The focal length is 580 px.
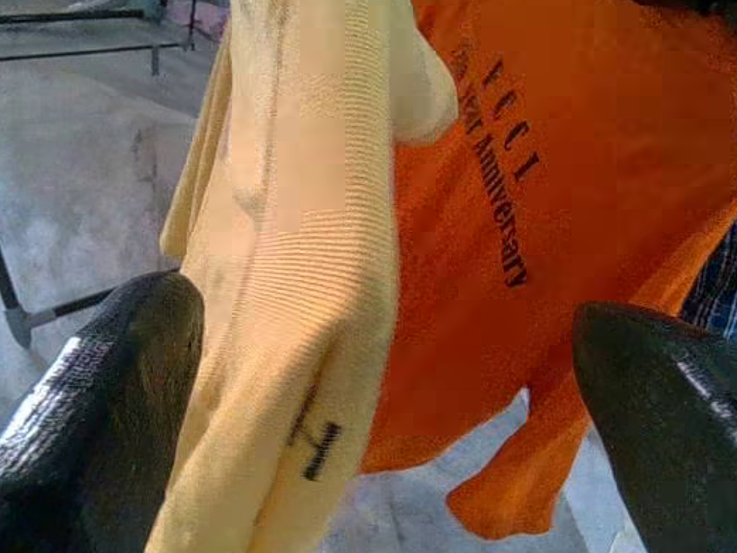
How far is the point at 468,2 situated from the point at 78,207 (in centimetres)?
80.3

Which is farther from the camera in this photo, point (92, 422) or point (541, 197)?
point (541, 197)

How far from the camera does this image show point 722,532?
65 millimetres

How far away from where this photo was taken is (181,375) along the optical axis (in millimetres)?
89

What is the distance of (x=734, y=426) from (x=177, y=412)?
74mm

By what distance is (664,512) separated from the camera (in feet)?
0.241

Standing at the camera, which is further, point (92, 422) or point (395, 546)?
point (395, 546)

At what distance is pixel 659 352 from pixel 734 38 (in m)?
0.269

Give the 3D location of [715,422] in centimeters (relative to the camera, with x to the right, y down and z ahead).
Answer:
(4.0, 1.7, 6.7)

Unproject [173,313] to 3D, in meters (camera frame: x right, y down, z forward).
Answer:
(-0.028, 0.005, 0.083)

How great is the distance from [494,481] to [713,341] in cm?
35.1

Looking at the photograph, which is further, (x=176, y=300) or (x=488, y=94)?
(x=488, y=94)

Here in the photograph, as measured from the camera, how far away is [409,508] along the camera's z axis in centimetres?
83.9

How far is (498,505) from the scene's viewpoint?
399mm

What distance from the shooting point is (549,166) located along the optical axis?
366 millimetres

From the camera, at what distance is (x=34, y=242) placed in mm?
901

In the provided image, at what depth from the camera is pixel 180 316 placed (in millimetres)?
86

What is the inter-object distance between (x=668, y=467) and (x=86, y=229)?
3.345 ft

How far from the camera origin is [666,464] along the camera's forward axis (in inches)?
2.91

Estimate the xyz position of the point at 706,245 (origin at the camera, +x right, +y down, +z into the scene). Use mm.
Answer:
(177, -16, 304)

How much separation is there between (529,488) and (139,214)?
0.842 metres

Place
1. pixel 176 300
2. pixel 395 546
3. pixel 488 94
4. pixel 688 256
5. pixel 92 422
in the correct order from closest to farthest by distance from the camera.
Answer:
pixel 92 422
pixel 176 300
pixel 688 256
pixel 488 94
pixel 395 546

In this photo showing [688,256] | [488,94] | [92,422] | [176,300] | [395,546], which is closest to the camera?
[92,422]
